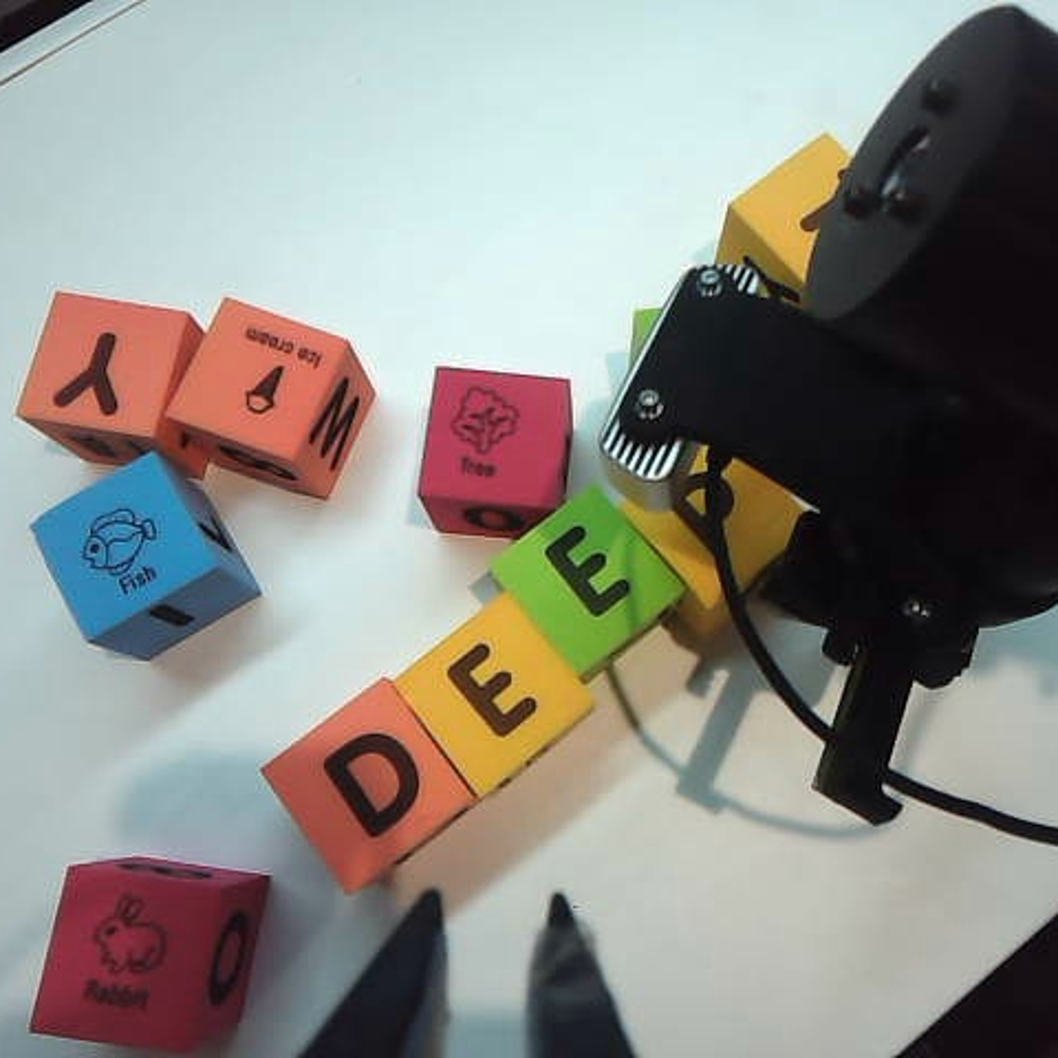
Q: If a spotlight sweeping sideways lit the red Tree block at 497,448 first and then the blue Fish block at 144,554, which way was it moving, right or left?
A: left
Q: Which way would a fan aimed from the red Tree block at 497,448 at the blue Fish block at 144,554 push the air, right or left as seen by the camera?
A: left
